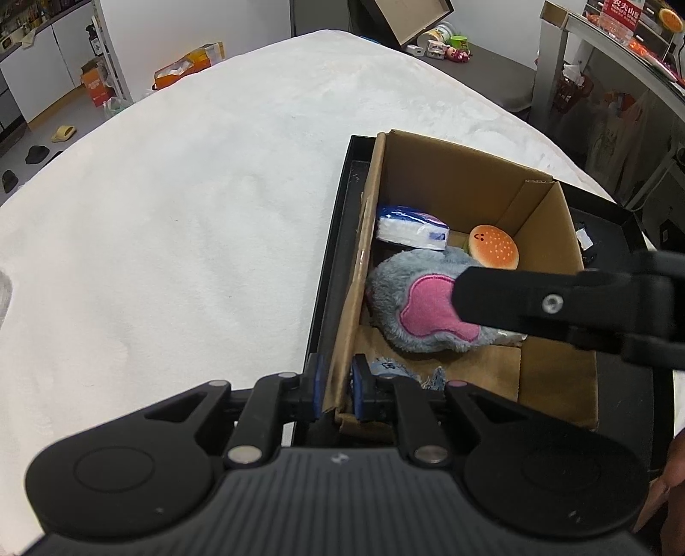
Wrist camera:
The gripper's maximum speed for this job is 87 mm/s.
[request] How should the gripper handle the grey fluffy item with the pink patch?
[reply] Grip it gently but firmly enough that the soft fabric doesn't slip, and lift it clear of the box's sides.
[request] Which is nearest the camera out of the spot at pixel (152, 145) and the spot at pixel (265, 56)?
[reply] spot at pixel (152, 145)
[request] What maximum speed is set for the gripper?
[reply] 87 mm/s
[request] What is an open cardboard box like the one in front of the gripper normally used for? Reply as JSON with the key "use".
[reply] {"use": "storing or carrying items"}
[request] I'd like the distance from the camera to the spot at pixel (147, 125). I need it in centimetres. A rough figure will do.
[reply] 41
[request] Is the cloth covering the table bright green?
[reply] No, the cloth is white.
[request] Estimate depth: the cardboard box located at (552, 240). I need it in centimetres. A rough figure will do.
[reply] 21
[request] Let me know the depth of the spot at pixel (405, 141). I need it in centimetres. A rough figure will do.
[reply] 22
